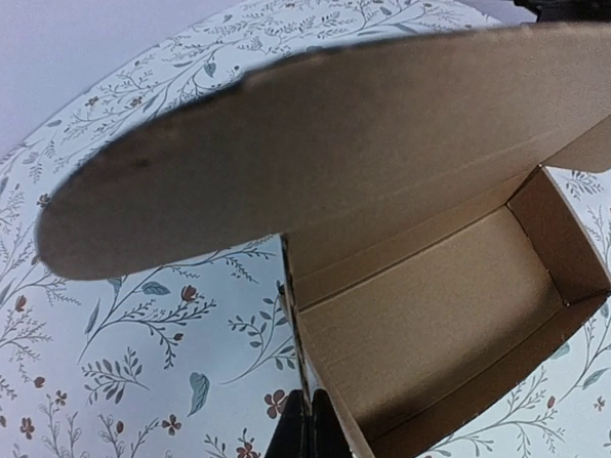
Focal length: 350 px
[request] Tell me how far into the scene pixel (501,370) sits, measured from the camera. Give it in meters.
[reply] ~0.175 m
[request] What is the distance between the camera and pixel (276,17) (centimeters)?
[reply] ~41.0 cm
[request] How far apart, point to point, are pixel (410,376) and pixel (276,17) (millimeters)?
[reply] ~444 mm
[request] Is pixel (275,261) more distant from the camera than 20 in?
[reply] No
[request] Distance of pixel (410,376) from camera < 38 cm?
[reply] Yes
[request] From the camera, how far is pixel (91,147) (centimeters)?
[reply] ~31.0 cm
